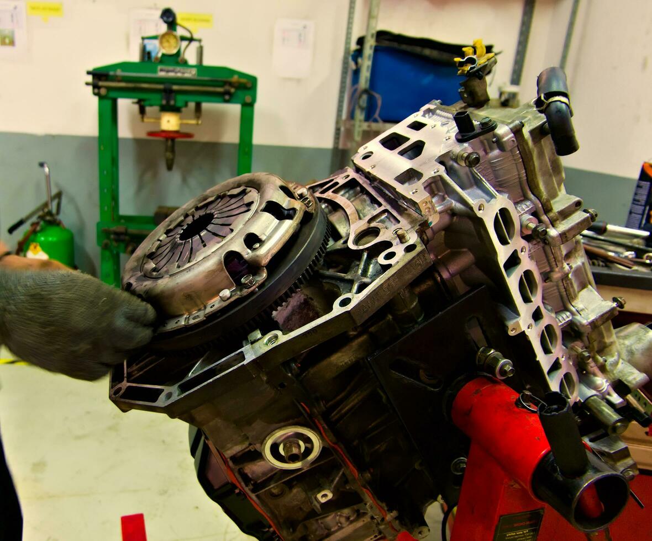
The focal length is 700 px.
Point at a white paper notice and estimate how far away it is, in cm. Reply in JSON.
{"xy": [293, 47], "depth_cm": 350.1}
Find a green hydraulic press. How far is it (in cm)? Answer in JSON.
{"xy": [171, 100], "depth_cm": 303.5}
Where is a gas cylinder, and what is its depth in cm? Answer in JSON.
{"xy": [51, 244], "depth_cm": 338.7}
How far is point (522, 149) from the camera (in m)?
1.73
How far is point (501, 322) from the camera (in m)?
1.71
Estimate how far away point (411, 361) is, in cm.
168.7
